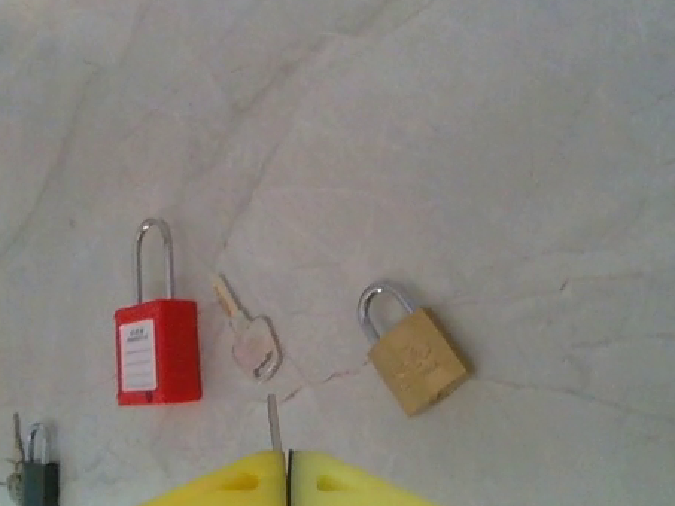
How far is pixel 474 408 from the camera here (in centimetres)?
17.6

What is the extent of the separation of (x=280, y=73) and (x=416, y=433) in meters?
0.15

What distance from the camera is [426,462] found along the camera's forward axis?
0.18 m

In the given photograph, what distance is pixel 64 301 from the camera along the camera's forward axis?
13.39 inches

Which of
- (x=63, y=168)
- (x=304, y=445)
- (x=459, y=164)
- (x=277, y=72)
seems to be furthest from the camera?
(x=63, y=168)

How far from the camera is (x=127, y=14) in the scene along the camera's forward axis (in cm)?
32.4

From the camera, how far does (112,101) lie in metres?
0.33

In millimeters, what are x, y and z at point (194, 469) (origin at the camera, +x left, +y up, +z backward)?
(63, -95, -251)

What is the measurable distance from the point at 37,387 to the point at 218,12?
0.832ft

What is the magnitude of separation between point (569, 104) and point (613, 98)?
0.036ft

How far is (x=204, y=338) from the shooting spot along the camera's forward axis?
25.5cm

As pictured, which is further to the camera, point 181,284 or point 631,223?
point 181,284

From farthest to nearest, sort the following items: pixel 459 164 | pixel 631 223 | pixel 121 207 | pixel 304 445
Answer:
pixel 121 207 > pixel 304 445 > pixel 459 164 > pixel 631 223

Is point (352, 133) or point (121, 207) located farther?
point (121, 207)

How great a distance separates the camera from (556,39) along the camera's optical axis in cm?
17.2

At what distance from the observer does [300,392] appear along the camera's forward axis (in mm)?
218

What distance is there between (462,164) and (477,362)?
0.06 m

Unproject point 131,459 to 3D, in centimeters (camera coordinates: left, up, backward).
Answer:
(10.2, -10.3, -28.1)

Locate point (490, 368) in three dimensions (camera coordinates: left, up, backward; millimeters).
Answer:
(-44, -34, -174)

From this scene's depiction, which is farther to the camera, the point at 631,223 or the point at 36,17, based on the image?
the point at 36,17

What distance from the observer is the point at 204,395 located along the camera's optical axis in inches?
9.88

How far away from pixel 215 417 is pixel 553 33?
0.619 feet

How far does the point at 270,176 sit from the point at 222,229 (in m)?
0.04
